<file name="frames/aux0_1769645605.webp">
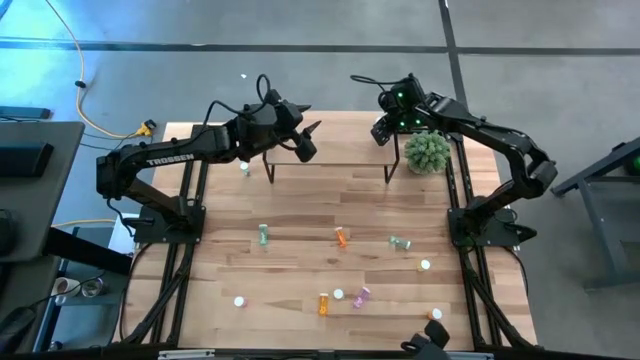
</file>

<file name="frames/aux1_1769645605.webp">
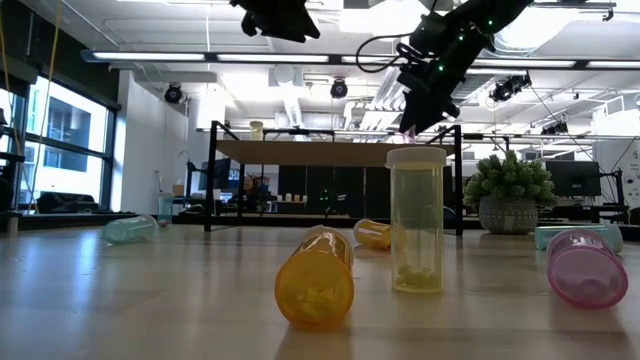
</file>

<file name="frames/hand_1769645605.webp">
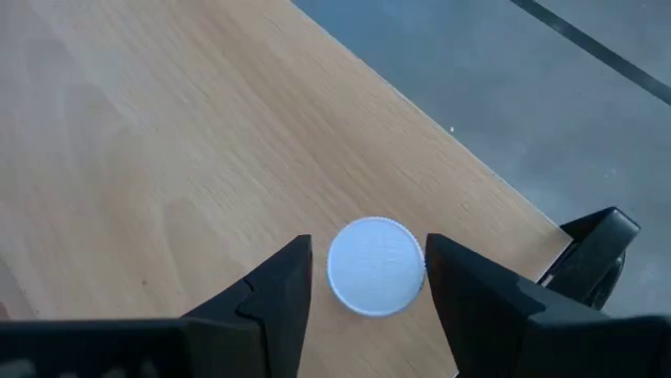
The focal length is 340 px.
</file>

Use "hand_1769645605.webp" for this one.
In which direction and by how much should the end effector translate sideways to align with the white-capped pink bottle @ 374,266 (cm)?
left by 0.2

